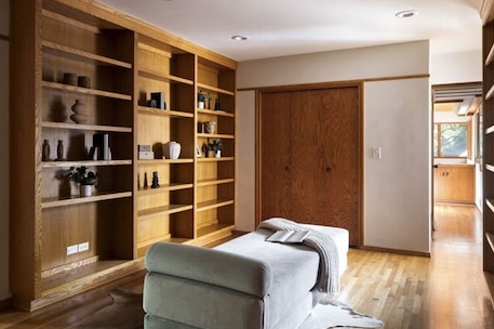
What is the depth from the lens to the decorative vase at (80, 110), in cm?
333.0
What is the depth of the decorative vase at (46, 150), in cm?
317.4
